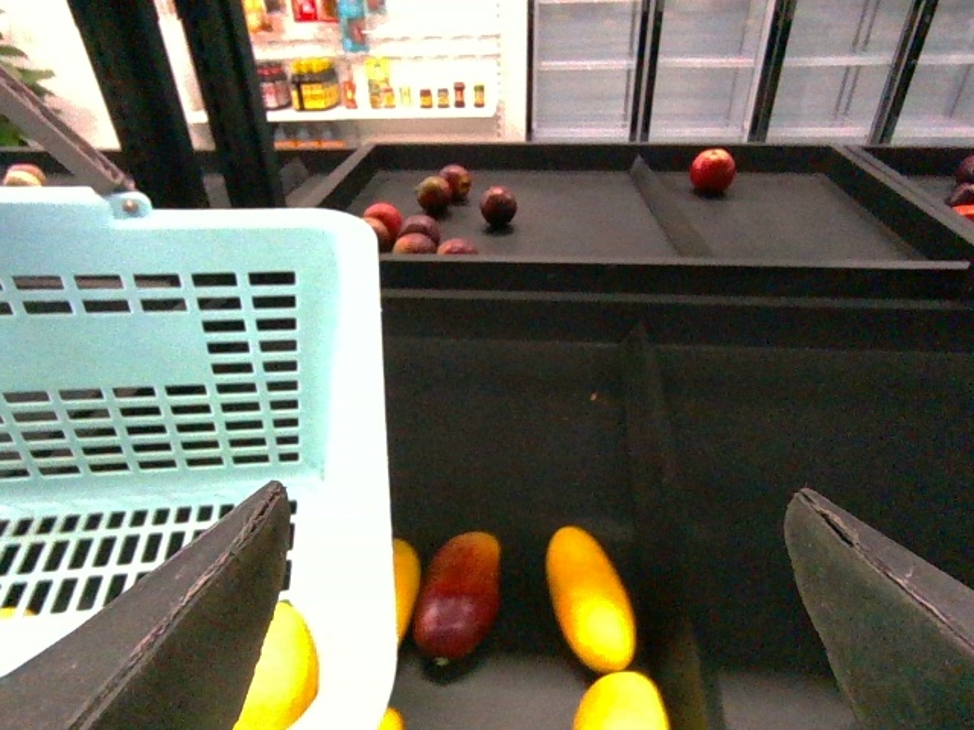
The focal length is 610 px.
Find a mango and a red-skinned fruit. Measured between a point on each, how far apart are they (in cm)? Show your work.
Mango: pixel (592, 598), depth ≈ 48.1 cm
Red-skinned fruit: pixel (458, 595), depth ≈ 47.2 cm
Gap across the image ≈ 10.6 cm
Depth gap = 48.1 - 47.2 = 0.9 cm
Distance = √(gap across the image² + depth gap²) = √(10.6² + 0.9²) = 10.6 cm
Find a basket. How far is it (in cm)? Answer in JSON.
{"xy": [184, 274], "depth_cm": 32.9}
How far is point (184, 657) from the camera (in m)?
0.071
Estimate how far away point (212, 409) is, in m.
0.383
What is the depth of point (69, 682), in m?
0.060
